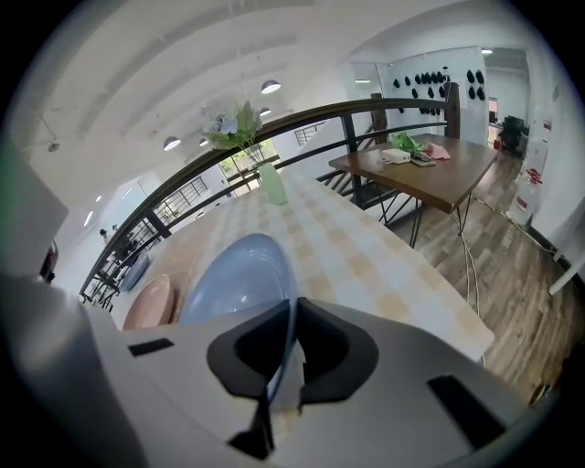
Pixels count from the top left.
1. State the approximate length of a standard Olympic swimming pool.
50 metres
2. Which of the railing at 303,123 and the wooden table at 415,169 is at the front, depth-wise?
the wooden table
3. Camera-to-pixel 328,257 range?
21.4 cm
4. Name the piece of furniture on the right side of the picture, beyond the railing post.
It is a table with a brown top and thin dark metal legs.
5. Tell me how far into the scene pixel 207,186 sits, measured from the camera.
680.4 cm
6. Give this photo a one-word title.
Tableware
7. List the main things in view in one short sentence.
There are blue and pink plates, a green vase with flowers, a checkered tablecloth, a dark railing, a brown table, hanging lamps and a black gripper.
